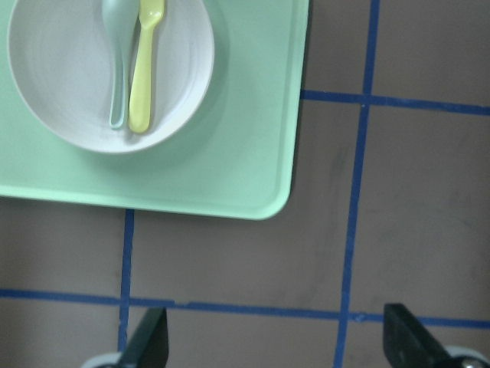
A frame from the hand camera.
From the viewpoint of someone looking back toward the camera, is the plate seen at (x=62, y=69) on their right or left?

right

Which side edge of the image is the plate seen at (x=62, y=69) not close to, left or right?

right

